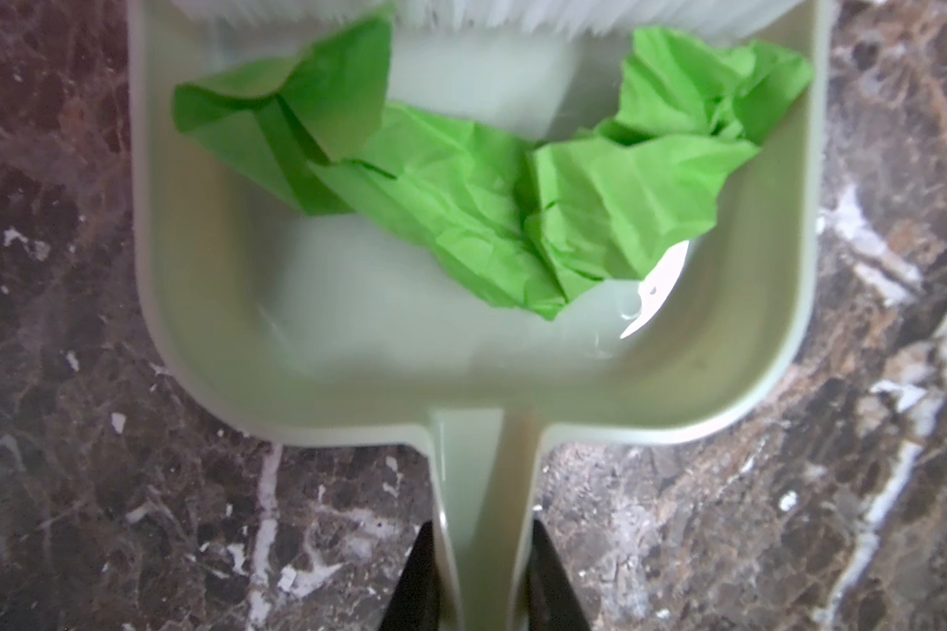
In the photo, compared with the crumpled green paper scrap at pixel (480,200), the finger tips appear lower.
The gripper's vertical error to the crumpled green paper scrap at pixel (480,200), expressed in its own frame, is 6.7 cm up.
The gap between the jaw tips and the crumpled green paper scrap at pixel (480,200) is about 7.1 cm.
